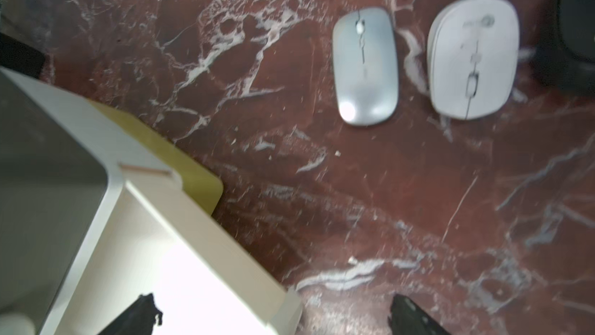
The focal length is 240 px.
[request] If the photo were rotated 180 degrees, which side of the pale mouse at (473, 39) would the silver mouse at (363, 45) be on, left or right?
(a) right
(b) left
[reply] a
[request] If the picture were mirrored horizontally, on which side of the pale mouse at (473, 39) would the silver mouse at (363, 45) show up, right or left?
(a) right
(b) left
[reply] a
